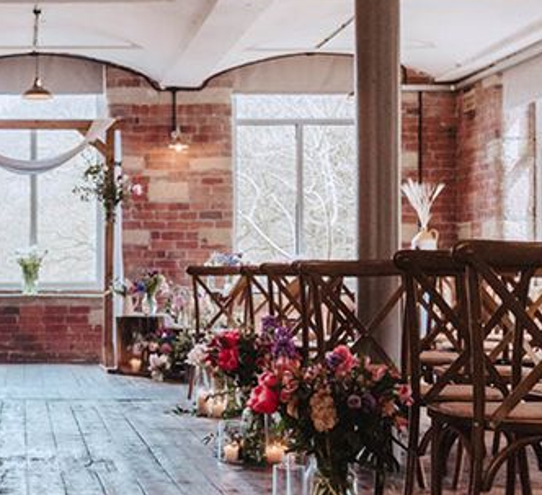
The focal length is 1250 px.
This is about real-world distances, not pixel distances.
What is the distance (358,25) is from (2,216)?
8.67 meters

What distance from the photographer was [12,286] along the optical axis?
14.0 meters

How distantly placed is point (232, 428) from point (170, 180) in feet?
27.1

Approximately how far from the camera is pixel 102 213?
1401cm

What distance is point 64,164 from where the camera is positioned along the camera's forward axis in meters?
13.8

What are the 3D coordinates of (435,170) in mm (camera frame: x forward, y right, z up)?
(14618, 1901, 893)

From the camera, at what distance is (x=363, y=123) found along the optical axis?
20.1 ft

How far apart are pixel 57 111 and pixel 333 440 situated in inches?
433

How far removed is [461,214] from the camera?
14525 mm

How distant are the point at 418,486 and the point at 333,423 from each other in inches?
69.0

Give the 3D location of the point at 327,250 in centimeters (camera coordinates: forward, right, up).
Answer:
(1451, 65, -4)

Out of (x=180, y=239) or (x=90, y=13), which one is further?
(x=180, y=239)

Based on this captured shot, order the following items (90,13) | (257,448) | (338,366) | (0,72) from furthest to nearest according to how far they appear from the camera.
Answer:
(0,72), (90,13), (257,448), (338,366)

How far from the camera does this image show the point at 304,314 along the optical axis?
5149mm

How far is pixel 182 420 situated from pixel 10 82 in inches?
288

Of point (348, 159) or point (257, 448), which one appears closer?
point (257, 448)

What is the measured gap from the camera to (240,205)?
47.1ft

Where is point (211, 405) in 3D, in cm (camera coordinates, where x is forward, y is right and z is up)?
(742, -36, -94)

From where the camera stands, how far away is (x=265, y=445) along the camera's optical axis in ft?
18.6

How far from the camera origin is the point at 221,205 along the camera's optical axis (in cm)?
1415

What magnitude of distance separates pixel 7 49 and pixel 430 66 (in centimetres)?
470

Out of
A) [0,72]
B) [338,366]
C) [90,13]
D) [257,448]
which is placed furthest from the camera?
[0,72]
